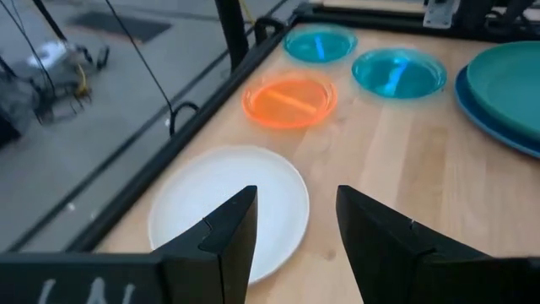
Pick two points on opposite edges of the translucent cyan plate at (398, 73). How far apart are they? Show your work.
Physical span ≈ 15.5 cm
Edge pixels: (353, 73), (445, 73)
Span in the image = 445 − 353 = 92 px
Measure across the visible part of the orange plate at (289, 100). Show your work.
Physical span ≈ 15.9 cm
Edge pixels: (242, 100), (336, 100)
Span in the image = 336 − 242 = 94 px
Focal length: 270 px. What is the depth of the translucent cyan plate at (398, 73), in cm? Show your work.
Distance = focal length × physical span / span in the image = 270 × 15.5 / 92 = 45.5 cm
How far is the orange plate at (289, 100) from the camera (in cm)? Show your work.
Distance = focal length × physical span / span in the image = 270 × 15.9 / 94 = 45.7 cm
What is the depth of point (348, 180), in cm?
35.0
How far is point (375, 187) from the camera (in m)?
0.34
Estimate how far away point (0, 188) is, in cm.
159.2
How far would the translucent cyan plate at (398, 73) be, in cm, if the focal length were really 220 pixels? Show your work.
Distance = focal length × physical span / span in the image = 220 × 15.5 / 92 = 37.1 cm
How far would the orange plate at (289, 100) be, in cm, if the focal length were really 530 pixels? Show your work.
Distance = focal length × physical span / span in the image = 530 × 15.9 / 94 = 89.6 cm
